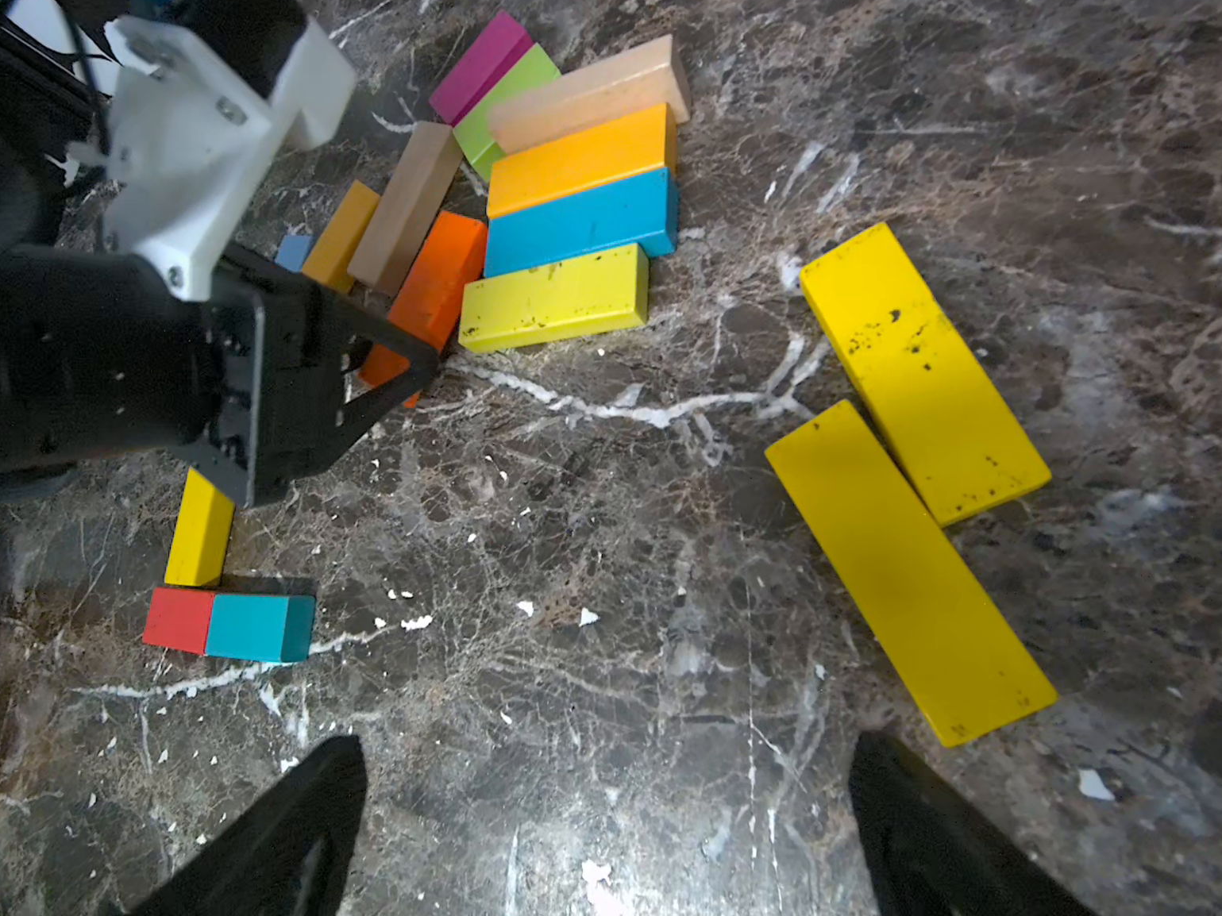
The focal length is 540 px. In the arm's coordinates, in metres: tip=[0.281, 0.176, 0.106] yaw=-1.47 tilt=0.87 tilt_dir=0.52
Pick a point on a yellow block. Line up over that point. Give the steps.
Yellow block: at (969, 672)
Going straight down, the gripper lands at: (729, 701)
Gap right in the picture ≈ 0.067 m
Gap up in the picture ≈ 0.011 m
Picture right, in the arm's axes = (cos(yaw), sin(yaw)) = (cos(-1.47), sin(-1.47)) = (0.101, -0.995)
Picture up, in the arm's axes = (-sin(yaw), cos(yaw)) = (0.995, 0.101)
Move = gap right × picture right + gap up × picture up = 0.067 × (0.101, -0.995) + 0.011 × (0.995, 0.101) = (0.018, -0.066) m
Goal = tip + move = (0.281, 0.176) + (0.018, -0.066) = (0.299, 0.110) m
Length of the move = √(0.018² + (-0.066)²) = 0.068 m
Lined up before the move (within 0.02 m)? 0.068 ≥ 0.02, so no
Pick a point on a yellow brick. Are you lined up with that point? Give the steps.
Yellow brick: at (584, 295)
Going straight down, the gripper lands at: (729, 701)
Gap right in the picture ≈ -0.047 m
Gap up in the picture ≈ 0.145 m
Picture right, in the arm's axes = (cos(yaw), sin(yaw)) = (cos(-1.47), sin(-1.47)) = (0.101, -0.995)
Picture up, in the arm's axes = (-sin(yaw), cos(yaw)) = (0.995, 0.101)
Move = gap right × picture right + gap up × picture up = -0.047 × (0.101, -0.995) + 0.145 × (0.995, 0.101) = (0.140, 0.061) m
Goal = tip + move = (0.281, 0.176) + (0.140, 0.061) = (0.421, 0.237) m
Length of the move = √(0.140² + 0.061²) = 0.153 m
Lined up (within 0.02 m)? 0.153 ≥ 0.02, so no
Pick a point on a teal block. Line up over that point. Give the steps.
Teal block: at (260, 626)
Going straight down, the gripper lands at: (729, 701)
Gap right in the picture ≈ -0.224 m
Gap up in the picture ≈ 0.022 m
Picture right, in the arm's axes = (cos(yaw), sin(yaw)) = (cos(-1.47), sin(-1.47)) = (0.101, -0.995)
Picture up, in the arm's axes = (-sin(yaw), cos(yaw)) = (0.995, 0.101)
Move = gap right × picture right + gap up × picture up = -0.224 × (0.101, -0.995) + 0.022 × (0.995, 0.101) = (-0.001, 0.225) m
Goal = tip + move = (0.281, 0.176) + (-0.001, 0.225) = (0.280, 0.401) m
Length of the move = √((-0.001)² + 0.225²) = 0.225 m
Lined up before the move (within 0.02 m)? 0.225 ≥ 0.02, so no
